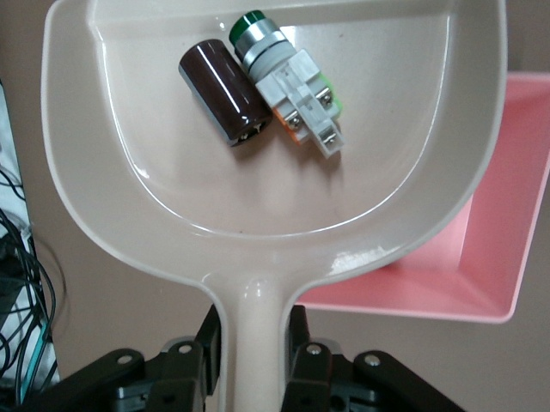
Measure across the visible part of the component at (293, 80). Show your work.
Actual span ≈ 3.3 cm
Edges: (266, 99), (316, 65)
Span in pixels = √((316 − 266)² + (99 − 65)²) = 60 px
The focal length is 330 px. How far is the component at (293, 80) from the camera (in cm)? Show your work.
Distance = focal length × actual span ÷ span in pixels = 330 × 3.3 ÷ 60 = 18.1 cm
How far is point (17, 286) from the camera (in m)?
0.478
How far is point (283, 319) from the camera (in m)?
0.145
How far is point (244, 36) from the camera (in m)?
0.189
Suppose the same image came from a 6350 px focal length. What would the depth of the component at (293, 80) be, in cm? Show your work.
Distance = focal length × actual span ÷ span in pixels = 6350 × 3.3 ÷ 60 = 349.2 cm
